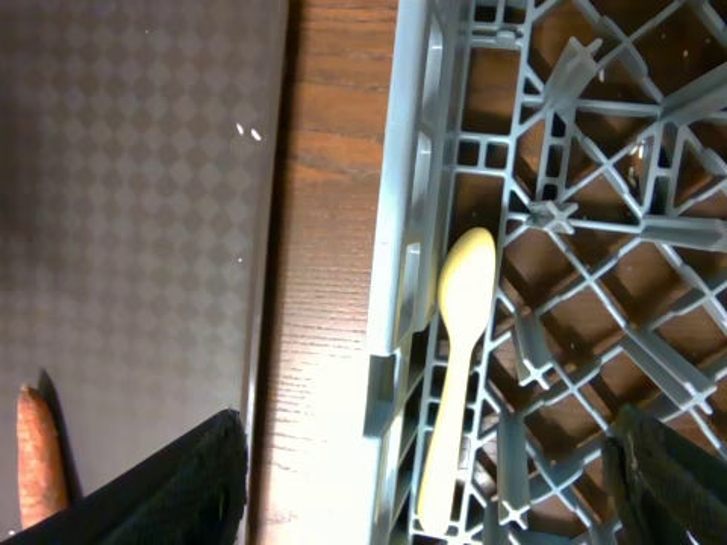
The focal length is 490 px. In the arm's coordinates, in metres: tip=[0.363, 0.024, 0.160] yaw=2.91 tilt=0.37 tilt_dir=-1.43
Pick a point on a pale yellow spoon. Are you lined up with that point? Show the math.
Pale yellow spoon: at (465, 286)
Where the gripper would land: (461, 323)
Gap right in the image ≈ 0.001 m
Gap up in the image ≈ 0.017 m
Image right, in the arm's axes = (cos(yaw), sin(yaw)) = (cos(2.91), sin(2.91)) = (-0.973, 0.230)
Image up, in the arm's axes = (-sin(yaw), cos(yaw)) = (-0.230, -0.973)
Move = gap right × image right + gap up × image up = 0.001 × (-0.973, 0.230) + 0.017 × (-0.230, -0.973) = (-0.005, -0.016) m
Goal = tip + move = (0.363, 0.024) + (-0.005, -0.016) = (0.358, 0.008) m
Distance to move = √((-0.005)² + (-0.016)²) = 0.017 m
Lined up (within 0.02 m)? 0.017 < 0.02, so yes
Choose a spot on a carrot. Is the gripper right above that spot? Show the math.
Carrot: at (38, 448)
Where the gripper would land: (461, 323)
Gap right in the image ≈ -0.256 m
Gap up in the image ≈ -0.090 m
Image right, in the arm's axes = (cos(yaw), sin(yaw)) = (cos(2.91), sin(2.91)) = (-0.973, 0.230)
Image up, in the arm's axes = (-sin(yaw), cos(yaw)) = (-0.230, -0.973)
Move = gap right × image right + gap up × image up = -0.256 × (-0.973, 0.230) + (-0.090) × (-0.230, -0.973) = (0.270, 0.029) m
Goal = tip + move = (0.363, 0.024) + (0.270, 0.029) = (0.633, 0.053) m
Distance to move = √(0.270² + 0.029²) = 0.272 m
Lined up (within 0.02 m)? 0.272 ≥ 0.02, so no
